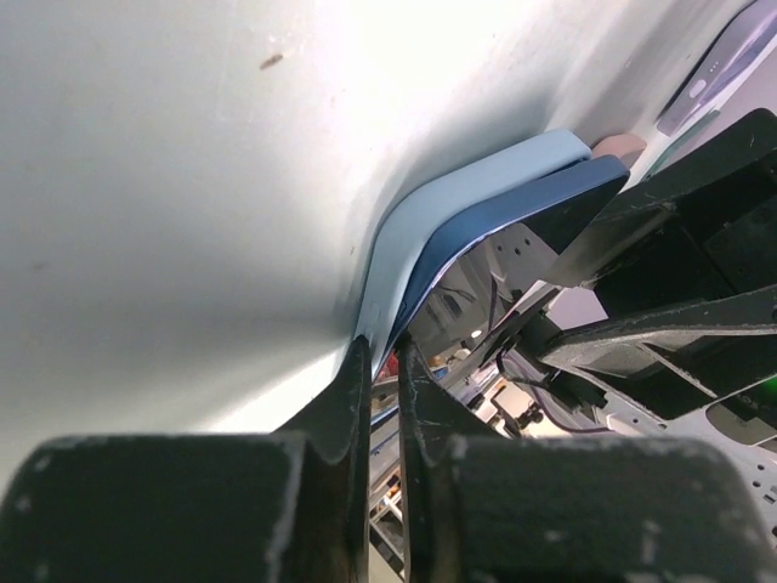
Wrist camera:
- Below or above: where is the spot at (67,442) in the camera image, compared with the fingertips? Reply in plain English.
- In the camera image, the spot at (67,442) is below the fingertips.
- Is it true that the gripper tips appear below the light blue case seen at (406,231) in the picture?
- Yes.
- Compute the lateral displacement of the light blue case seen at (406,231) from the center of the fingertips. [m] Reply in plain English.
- Around 0.005 metres to the right.
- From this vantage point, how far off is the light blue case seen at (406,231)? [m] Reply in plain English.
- Around 0.107 metres.
